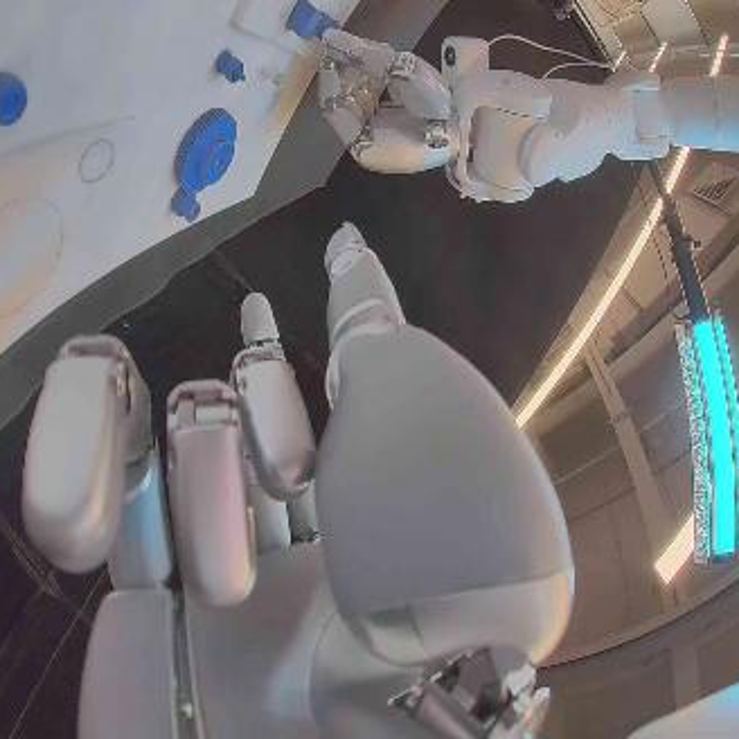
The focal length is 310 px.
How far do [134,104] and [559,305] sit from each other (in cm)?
145.1

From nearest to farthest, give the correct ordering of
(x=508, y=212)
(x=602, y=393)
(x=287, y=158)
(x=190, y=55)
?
1. (x=190, y=55)
2. (x=287, y=158)
3. (x=508, y=212)
4. (x=602, y=393)

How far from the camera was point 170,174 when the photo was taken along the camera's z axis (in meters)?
0.182

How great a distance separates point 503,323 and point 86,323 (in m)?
1.269

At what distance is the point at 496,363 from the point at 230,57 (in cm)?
126.3

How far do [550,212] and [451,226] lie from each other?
1.486 feet

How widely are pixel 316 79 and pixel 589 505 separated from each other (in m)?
3.091

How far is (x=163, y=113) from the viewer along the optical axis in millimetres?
135

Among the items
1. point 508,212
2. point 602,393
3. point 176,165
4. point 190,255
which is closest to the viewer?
point 176,165

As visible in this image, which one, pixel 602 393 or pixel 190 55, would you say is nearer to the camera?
pixel 190 55

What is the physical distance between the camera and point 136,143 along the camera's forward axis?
5.11 inches

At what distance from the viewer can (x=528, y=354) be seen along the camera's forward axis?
1242 millimetres

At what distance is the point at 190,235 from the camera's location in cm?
27.5

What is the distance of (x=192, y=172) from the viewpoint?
187mm

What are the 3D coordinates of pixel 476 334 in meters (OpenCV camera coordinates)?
(0.428, -0.110, 1.176)

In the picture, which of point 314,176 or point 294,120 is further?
point 314,176

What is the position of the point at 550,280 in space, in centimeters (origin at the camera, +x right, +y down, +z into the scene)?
(77.1, -29.4, 114.6)

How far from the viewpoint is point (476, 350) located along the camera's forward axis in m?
1.197

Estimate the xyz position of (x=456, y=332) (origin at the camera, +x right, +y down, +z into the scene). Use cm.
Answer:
(33.8, -11.4, 115.8)

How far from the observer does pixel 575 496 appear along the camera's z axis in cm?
238.5

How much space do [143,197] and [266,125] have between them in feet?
0.521

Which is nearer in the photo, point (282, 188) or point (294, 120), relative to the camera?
point (294, 120)

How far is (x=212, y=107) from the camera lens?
0.175 m
